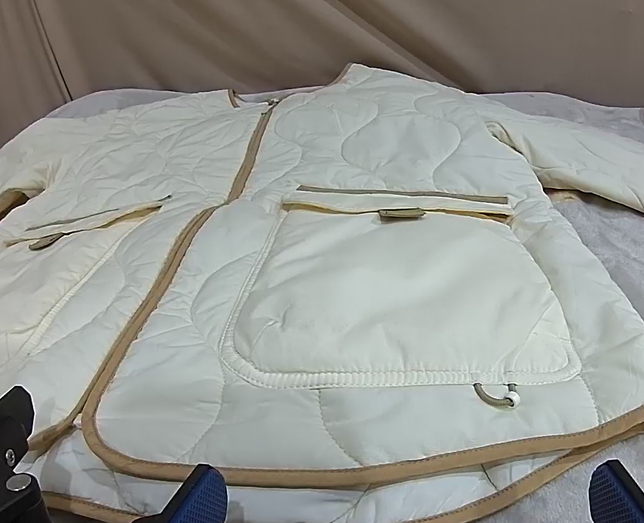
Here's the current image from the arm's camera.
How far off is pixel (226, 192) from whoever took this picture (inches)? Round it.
That's 15 inches.
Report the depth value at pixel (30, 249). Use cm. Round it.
Its depth is about 32 centimetres.
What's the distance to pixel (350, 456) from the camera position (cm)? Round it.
Maybe 14 centimetres.
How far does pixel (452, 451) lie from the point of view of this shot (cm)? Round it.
I'd estimate 14 centimetres.
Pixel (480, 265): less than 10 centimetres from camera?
no
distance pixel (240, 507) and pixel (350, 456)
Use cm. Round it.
They're about 4 centimetres apart.
